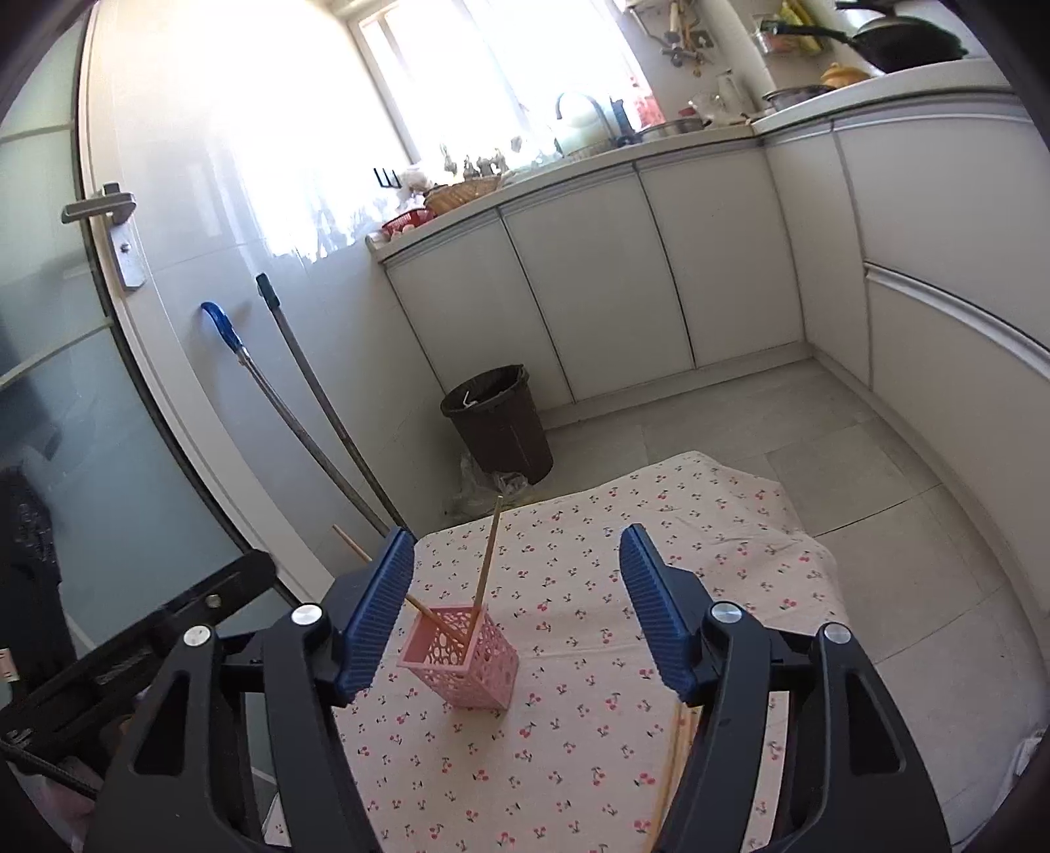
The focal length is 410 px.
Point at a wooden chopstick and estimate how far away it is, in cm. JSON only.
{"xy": [446, 629], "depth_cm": 37.1}
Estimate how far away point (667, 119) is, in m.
1.161
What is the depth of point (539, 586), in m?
0.469
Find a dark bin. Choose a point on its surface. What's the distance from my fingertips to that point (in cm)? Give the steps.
Where the fingertips would meet: pixel (521, 545), depth ≈ 12.9 cm
Dark bin: pixel (490, 410), depth ≈ 101.9 cm
Ahead = object depth - fingertip depth = 101.9 - 12.9 = 89.0 cm
Right of the fingertips ≈ -7.1 cm
Down from the fingertips ≈ -9.6 cm
Total distance = √(ahead² + right² + down²) = √(89.0² + (-7.1)² + (-9.6)²) = 89.8 cm
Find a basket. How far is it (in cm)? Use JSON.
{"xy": [443, 199], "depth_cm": 110.6}
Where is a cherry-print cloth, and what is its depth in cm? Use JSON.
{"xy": [566, 771], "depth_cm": 26.0}
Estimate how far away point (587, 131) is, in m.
1.177
